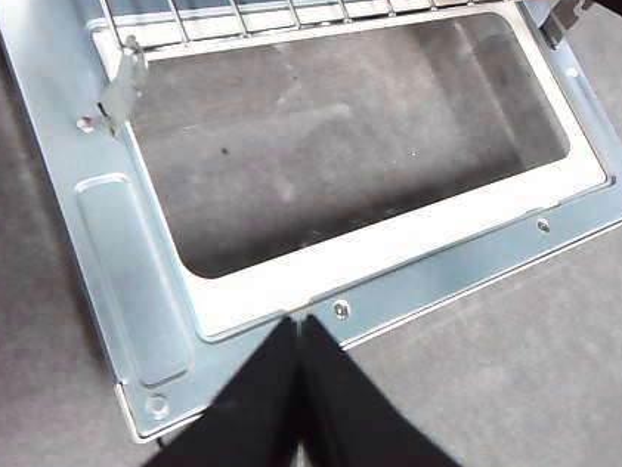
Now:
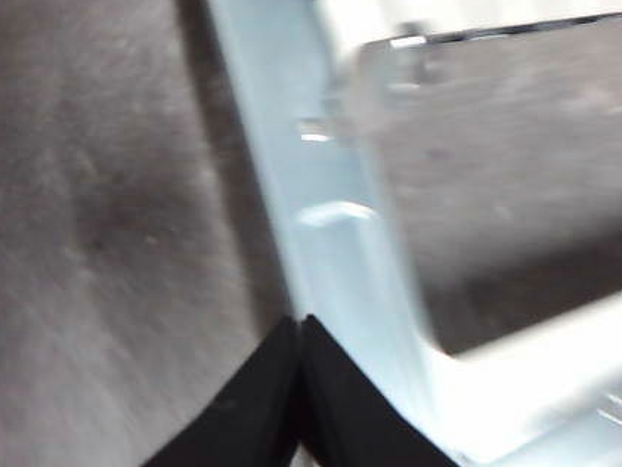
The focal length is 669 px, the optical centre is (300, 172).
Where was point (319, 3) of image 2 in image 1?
[91, 39]
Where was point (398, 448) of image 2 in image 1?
on the gripper
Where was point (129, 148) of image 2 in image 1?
out of view
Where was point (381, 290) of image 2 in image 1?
[144, 236]
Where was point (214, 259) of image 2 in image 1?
[33, 237]
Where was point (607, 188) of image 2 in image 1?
[372, 169]
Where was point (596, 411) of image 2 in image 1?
[326, 316]
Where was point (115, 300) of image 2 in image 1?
out of view
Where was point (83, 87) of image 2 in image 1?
out of view
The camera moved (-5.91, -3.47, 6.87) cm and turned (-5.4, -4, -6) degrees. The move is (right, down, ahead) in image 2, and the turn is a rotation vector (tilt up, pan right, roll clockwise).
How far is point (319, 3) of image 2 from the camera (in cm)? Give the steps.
In image 1: (91, 39)
Lens distortion: small
Corrected for the turn = (91, 39) rotated by (5.4, 4, 6) degrees = (155, -44)
Parallax in x = 155 - 319 = -164 px
Pixels from centre = 155 - 300 = -145 px
Depth = (focal length * move right - pixels from centre * move ahead) / parallax = (669 * (-5.91) - (-145) * 6.87) / (-164) = (-3953.79 - (-996.15)) / (-164) = -2957.64 / (-164) = 18.0 cm
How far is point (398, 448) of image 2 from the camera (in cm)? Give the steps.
In image 1: it moves with the camera, so can't triangulate
Depth ~ 7.6 cm
